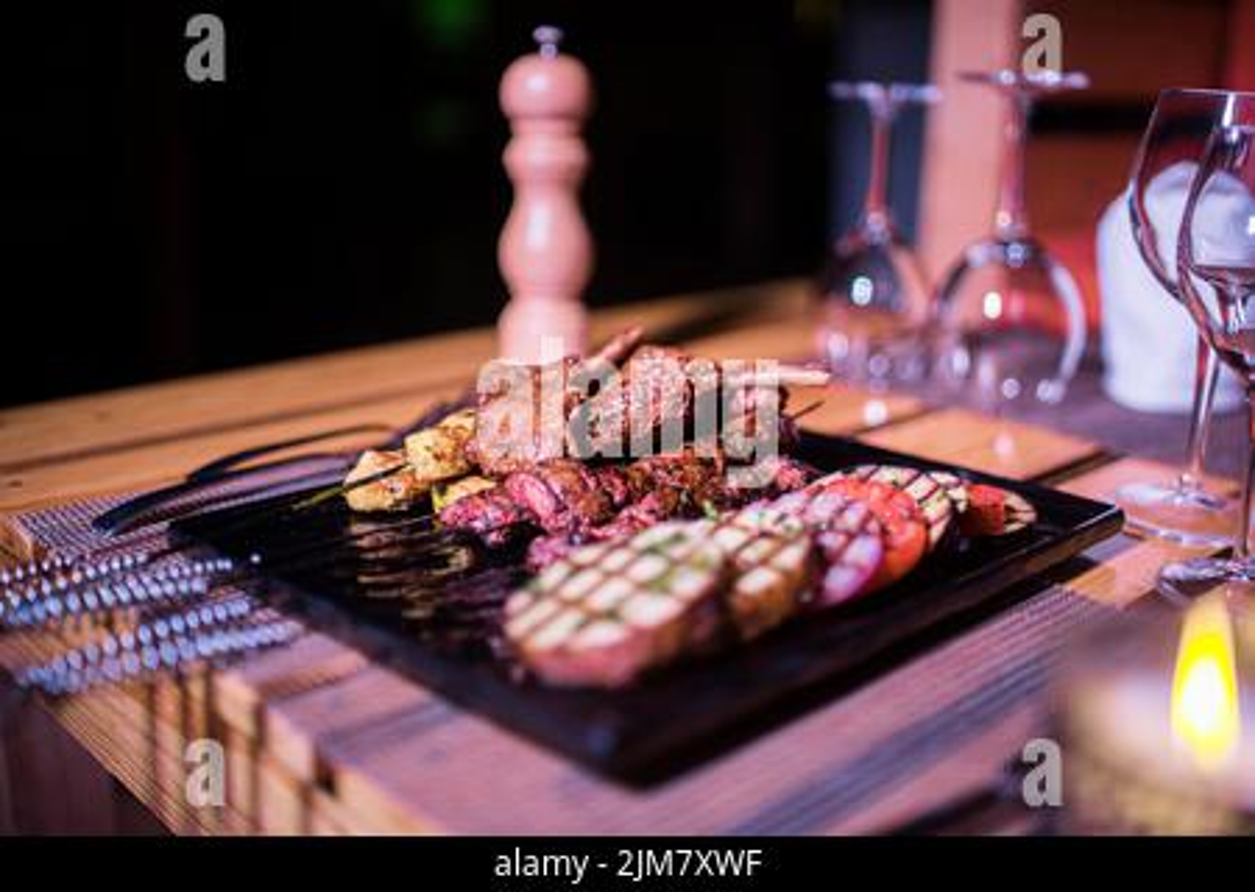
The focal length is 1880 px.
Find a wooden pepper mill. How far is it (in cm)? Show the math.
Pixel: (545, 204)
Endpoints: (539, 360), (548, 29)
Size in the image = √((548 - 539)² + (360 - 29)²) = 331 px
True size ≈ 18.8 cm
Depth = focal length · true size / size in the image = 1880 · 18.8 / 331 = 106.8 cm
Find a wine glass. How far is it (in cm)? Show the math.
Pixel: (1010, 282)
Endpoints: (999, 411), (1022, 73)
Size in the image = √((1022 - 999)² + (411 - 73)²) = 339 px
True size ≈ 21.4 cm
Depth = focal length · true size / size in the image = 1880 · 21.4 / 339 = 118.7 cm
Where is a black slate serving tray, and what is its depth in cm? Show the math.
Pixel: (670, 695)
Endpoints: (185, 536), (1122, 519)
Size in the image = √((1122 - 185)² + (536 - 519)²) = 937 px
True size ≈ 34.9 cm
Depth = focal length · true size / size in the image = 1880 · 34.9 / 937 = 70.0 cm
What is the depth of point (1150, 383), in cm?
111.1
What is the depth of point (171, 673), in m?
0.700
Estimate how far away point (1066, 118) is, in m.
1.448
